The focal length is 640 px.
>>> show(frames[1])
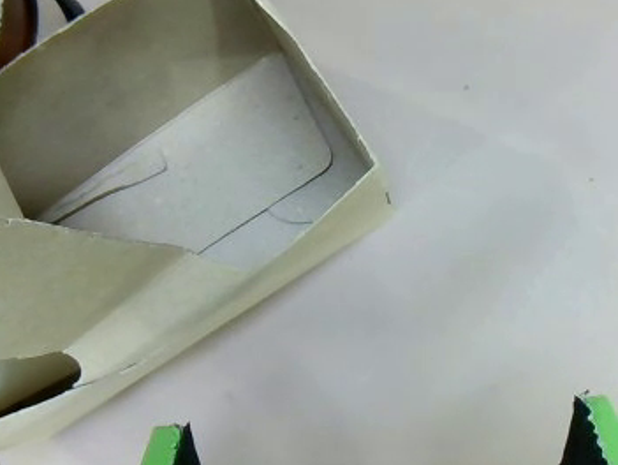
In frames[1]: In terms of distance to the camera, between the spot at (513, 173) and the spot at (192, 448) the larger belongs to the spot at (513, 173).
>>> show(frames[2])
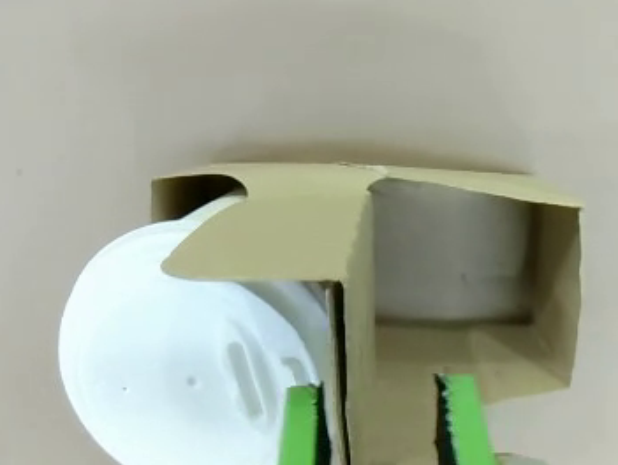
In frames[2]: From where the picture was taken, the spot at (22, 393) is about 15.5 in away.
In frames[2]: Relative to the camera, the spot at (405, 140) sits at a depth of 13.2 in.
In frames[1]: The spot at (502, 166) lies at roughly 9.2 in from the camera.
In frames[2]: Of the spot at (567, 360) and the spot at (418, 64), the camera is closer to the spot at (567, 360).
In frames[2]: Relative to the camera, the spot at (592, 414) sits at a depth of 13.6 in.
